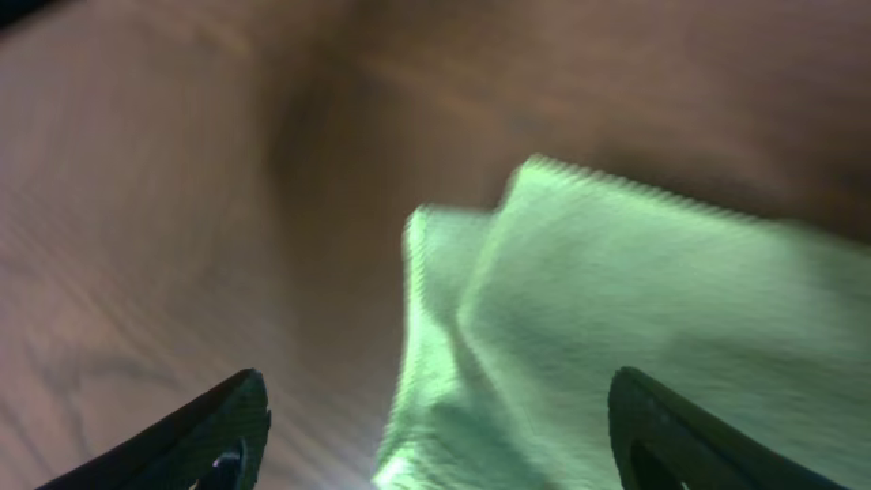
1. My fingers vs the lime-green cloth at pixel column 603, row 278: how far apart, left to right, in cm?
right by 6.7 cm
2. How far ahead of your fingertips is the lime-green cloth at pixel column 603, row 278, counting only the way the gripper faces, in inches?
about 3.2 in
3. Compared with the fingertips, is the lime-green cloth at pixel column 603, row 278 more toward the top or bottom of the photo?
top
